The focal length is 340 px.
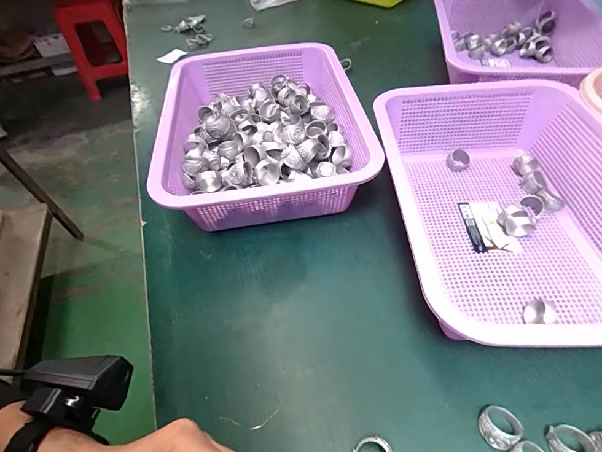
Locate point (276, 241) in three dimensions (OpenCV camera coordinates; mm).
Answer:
(-26, 16, 368)

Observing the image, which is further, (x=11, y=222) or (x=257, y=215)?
(x=11, y=222)

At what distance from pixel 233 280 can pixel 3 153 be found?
1.12 meters

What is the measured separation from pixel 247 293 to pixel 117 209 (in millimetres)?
1212

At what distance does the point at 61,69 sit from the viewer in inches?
67.08

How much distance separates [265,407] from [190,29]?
2.387ft

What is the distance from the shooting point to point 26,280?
0.99m

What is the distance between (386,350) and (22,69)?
2244 millimetres

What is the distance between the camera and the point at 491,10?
23.74 inches

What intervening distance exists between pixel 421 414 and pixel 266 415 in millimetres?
116

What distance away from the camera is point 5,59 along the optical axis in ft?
5.66

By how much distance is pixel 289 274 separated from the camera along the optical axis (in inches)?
13.57

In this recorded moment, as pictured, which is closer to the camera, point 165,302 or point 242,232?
point 165,302

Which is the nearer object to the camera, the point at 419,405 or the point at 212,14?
the point at 419,405

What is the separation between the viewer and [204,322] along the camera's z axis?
12.29 inches

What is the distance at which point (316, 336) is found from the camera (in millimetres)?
302

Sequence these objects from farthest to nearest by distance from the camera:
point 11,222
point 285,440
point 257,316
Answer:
point 11,222
point 257,316
point 285,440

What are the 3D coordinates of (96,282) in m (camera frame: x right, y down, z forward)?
(-0.711, 0.197, 1.191)

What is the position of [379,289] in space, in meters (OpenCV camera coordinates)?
(0.074, 0.060, 0.323)

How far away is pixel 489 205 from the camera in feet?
1.23

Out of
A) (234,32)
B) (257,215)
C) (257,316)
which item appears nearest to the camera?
(257,316)

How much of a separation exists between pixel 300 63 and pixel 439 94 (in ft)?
0.71

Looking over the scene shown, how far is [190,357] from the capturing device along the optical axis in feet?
0.95
